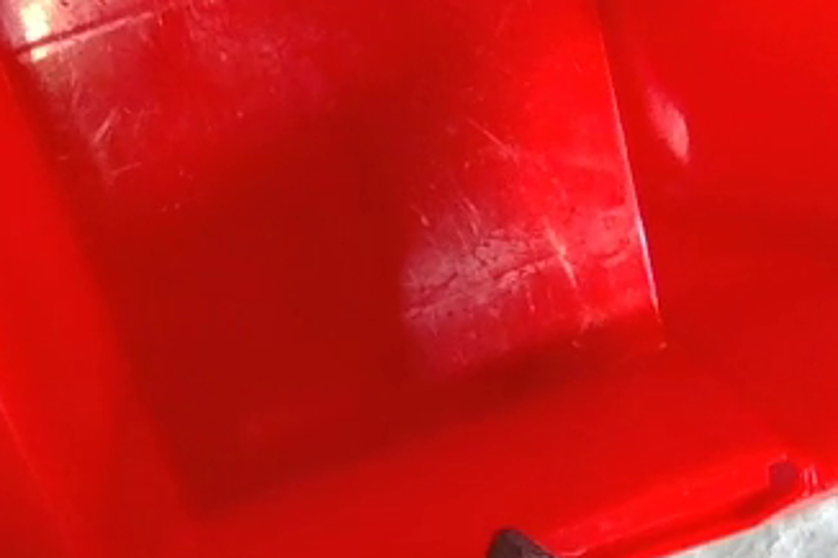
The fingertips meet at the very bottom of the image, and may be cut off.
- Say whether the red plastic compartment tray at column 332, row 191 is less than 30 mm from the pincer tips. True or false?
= false
